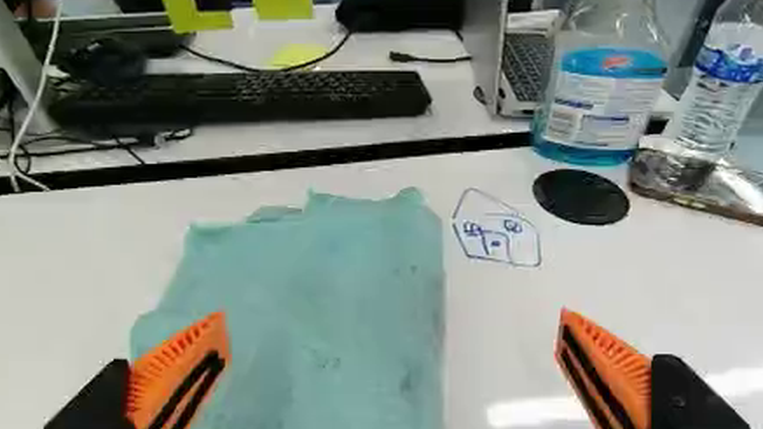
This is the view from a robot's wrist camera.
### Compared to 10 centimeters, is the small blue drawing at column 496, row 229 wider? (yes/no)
No

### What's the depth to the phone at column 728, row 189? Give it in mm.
Roughly 401 millimeters

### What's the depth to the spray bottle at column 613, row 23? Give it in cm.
Roughly 37.0 centimeters

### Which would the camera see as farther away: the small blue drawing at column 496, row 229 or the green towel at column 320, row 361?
The small blue drawing

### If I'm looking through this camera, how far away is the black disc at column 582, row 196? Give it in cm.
Roughly 40.9 centimeters

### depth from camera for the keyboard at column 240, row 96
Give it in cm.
Roughly 50.5 centimeters

